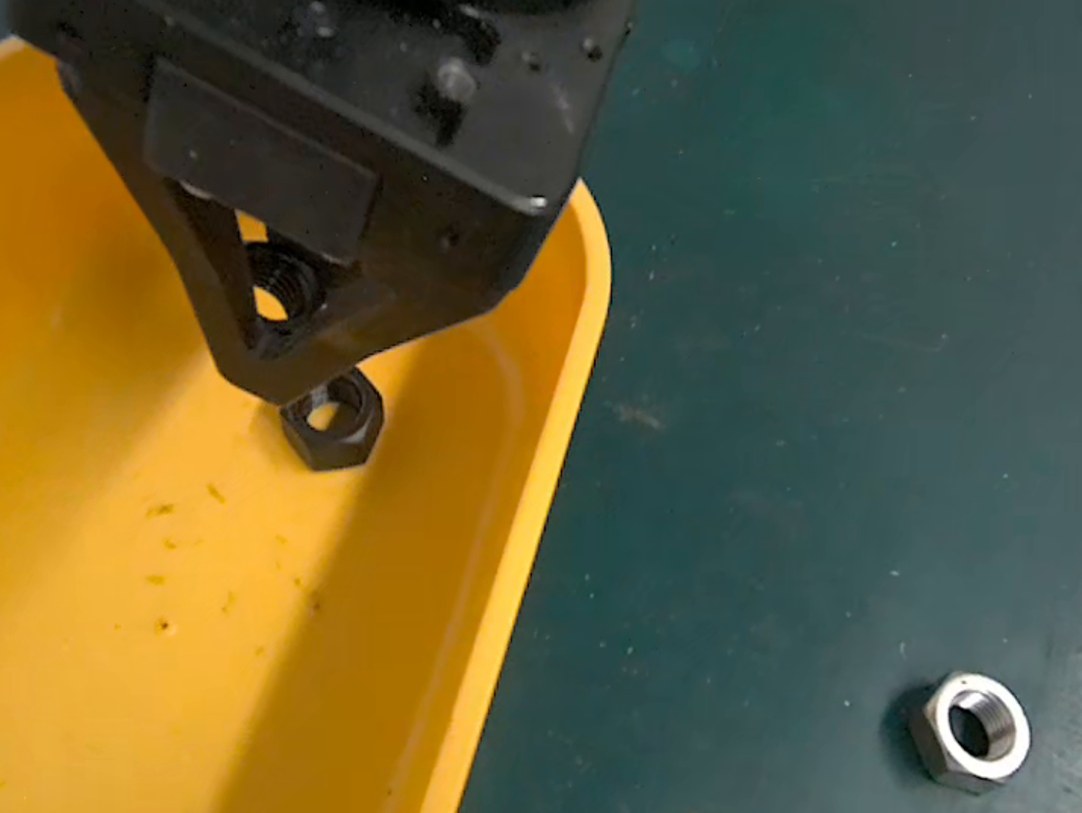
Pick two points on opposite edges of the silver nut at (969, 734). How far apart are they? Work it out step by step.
Real size ≈ 2.9 cm
Endpoints: (929, 775), (1012, 693)
Apparent size = √((1012 - 929)² + (775 - 693)²) = 117 px
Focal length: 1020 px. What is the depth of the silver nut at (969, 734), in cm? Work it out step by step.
Depth = focal length × real size / apparent size = 1020 × 2.9 / 117 = 25.3 cm
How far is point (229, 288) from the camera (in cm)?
17.9
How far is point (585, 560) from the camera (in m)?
0.27
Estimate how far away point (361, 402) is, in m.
0.27
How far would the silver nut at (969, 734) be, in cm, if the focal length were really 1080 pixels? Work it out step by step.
Depth = focal length × real size / apparent size = 1080 × 2.9 / 117 = 26.8 cm
